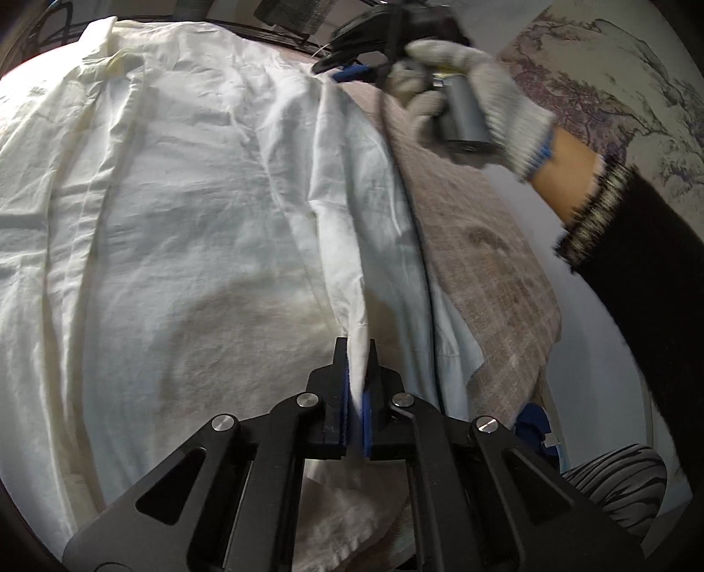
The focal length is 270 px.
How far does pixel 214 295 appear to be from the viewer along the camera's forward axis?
10.9cm

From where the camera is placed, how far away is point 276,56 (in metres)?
0.283

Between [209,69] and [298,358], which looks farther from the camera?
[209,69]

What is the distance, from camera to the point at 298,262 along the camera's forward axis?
143 millimetres

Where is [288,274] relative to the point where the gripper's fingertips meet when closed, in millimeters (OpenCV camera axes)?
(-32, -38, 6)

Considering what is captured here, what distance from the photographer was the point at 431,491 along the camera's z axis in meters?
0.043

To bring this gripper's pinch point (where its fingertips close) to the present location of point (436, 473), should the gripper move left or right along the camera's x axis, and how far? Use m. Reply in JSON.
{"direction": "right", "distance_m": 0.020}

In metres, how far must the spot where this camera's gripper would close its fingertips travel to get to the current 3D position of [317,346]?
0.017

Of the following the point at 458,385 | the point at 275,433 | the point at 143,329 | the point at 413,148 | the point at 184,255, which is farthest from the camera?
the point at 413,148

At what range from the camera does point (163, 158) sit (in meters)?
0.123

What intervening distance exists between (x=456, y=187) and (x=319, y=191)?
299mm

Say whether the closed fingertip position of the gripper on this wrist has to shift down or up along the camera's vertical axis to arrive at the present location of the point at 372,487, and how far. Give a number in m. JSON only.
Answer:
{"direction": "down", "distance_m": 0.064}

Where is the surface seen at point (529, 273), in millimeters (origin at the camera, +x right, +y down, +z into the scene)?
(319, -11, 409)

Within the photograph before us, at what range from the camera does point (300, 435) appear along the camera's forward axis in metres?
0.066

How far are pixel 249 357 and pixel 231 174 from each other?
4.30 inches

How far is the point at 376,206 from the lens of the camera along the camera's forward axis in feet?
0.665

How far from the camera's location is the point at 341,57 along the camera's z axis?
8.25 inches

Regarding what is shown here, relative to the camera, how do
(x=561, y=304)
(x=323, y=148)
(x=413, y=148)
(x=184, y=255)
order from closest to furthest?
1. (x=184, y=255)
2. (x=323, y=148)
3. (x=413, y=148)
4. (x=561, y=304)

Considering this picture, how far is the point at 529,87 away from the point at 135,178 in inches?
52.42

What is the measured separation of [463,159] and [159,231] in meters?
0.211

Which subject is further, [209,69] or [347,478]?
[209,69]

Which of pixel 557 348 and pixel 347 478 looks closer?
pixel 347 478

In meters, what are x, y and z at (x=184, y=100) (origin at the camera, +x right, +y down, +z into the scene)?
(-0.141, -0.151, 0.157)

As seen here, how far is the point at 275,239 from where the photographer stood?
0.141m

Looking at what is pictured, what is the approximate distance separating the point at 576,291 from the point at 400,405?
3.690 feet

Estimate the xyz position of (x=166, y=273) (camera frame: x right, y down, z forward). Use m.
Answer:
(-0.082, -0.003, 0.100)
